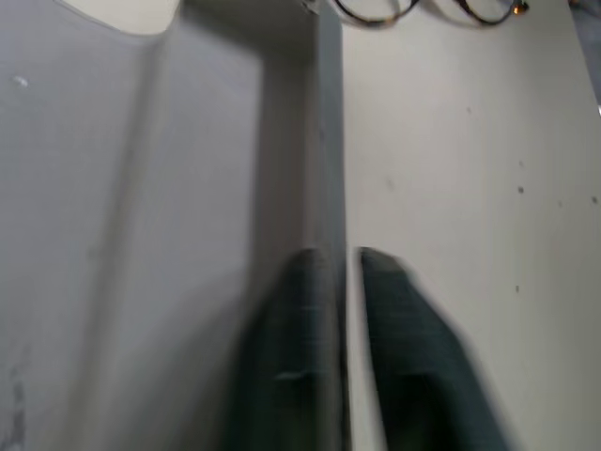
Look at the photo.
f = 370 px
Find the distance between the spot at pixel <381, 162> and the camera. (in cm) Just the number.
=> 14.2
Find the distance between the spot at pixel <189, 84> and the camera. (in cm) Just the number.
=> 13.3
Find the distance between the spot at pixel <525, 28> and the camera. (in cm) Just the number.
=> 19.5
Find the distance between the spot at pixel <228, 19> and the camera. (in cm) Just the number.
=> 14.3
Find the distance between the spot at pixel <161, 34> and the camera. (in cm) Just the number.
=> 13.9
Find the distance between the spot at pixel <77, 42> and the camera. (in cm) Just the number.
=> 13.0
